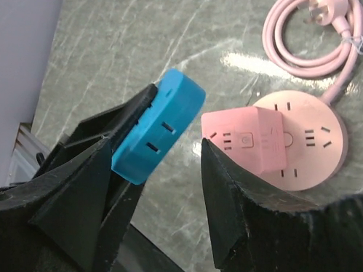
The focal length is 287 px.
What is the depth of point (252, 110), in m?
0.248
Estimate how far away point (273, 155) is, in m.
0.256
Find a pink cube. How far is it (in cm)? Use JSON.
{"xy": [250, 138], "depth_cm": 24.6}
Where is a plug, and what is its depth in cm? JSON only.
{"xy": [159, 123], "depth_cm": 14.9}
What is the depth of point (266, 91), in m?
0.331
